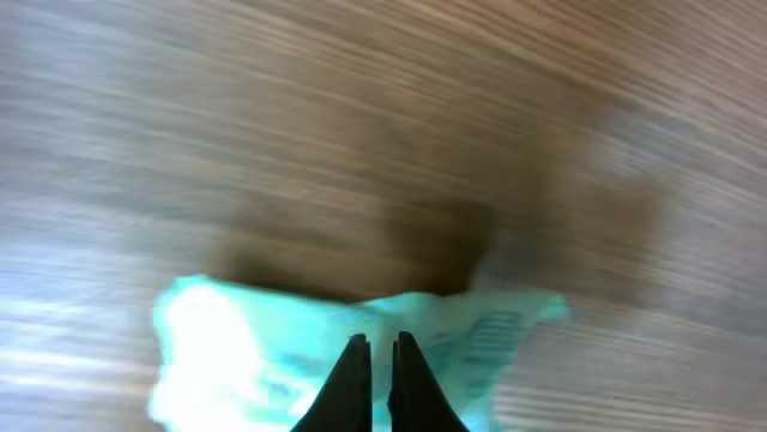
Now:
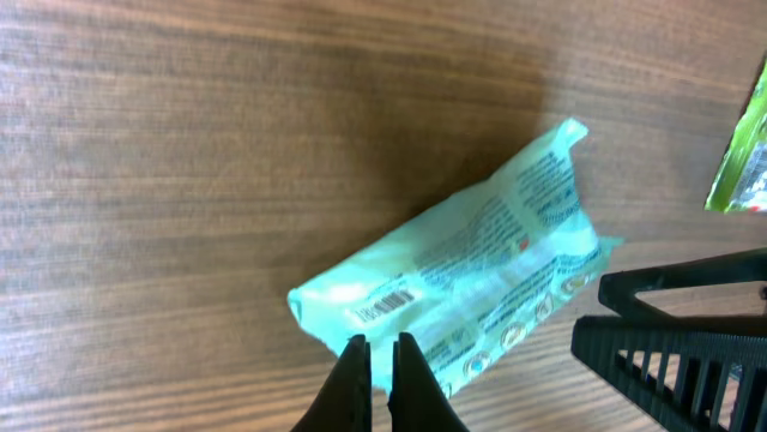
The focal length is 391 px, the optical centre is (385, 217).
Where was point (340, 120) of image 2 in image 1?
[598, 162]
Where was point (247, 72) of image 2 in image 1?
[544, 103]
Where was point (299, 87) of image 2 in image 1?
[577, 125]
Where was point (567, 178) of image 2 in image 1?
moved
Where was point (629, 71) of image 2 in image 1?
out of view
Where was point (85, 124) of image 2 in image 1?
[415, 115]
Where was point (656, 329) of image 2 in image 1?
moved
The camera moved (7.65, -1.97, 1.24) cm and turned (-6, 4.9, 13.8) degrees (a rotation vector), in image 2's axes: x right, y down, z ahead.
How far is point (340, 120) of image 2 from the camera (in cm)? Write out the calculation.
Match in image 1: (598, 162)
Lens distortion: small
Without the rotation = (598, 162) rotated by (6, -4.9, -13.8) degrees = (538, 78)
Shift in x = 538 − 340 = 198 px
Pixels from centre = 538 − 385 = 153 px
Depth = (focal length × move right − pixels from centre × move ahead) ÷ shift = (391 × 7.65 − 153 × 1.24) ÷ 198 = (2991.15 − 189.72) ÷ 198 = 2801.43 ÷ 198 = 14.1 cm
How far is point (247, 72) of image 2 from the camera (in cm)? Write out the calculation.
Match in image 1: (544, 103)
Lens distortion: small
Without the rotation = (544, 103) rotated by (6, -4.9, -13.8) degrees = (475, 30)
Shift in x = 475 − 247 = 228 px
Pixels from centre = 475 − 385 = 90 px
Depth = (focal length × move right − pixels from centre × move ahead) ÷ shift = (391 × 7.65 − 90 × 1.24) ÷ 228 = (2991.15 − 111.6) ÷ 228 = 2879.55 ÷ 228 = 12.6 cm
